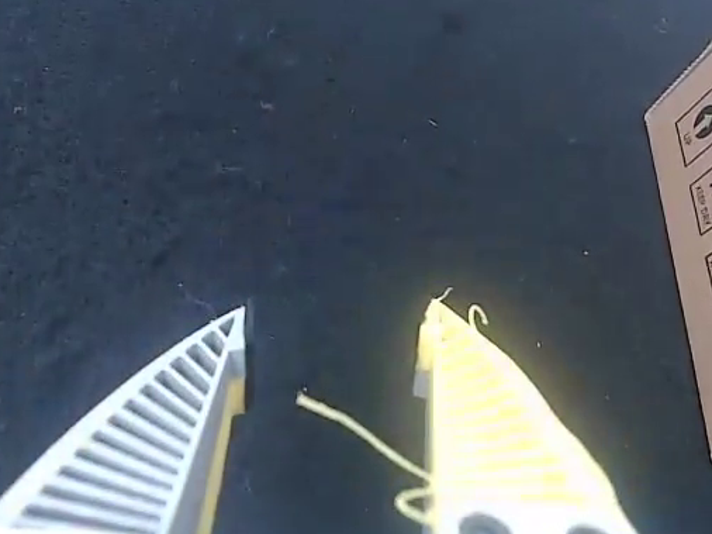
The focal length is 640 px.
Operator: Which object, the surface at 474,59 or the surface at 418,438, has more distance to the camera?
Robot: The surface at 474,59
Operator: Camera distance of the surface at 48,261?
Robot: 19 cm
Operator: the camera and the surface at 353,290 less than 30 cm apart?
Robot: Yes
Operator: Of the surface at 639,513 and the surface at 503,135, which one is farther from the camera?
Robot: The surface at 503,135
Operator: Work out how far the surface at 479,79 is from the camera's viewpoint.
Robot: 27 cm
